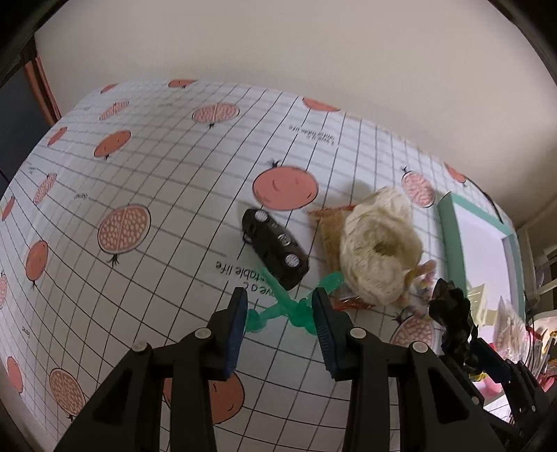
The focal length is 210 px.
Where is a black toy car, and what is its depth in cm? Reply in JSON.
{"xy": [273, 243], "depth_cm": 16.4}
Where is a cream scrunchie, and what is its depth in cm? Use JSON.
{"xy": [379, 242], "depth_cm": 16.3}
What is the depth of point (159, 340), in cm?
14.6
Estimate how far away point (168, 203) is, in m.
0.20
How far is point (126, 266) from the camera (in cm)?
17.0
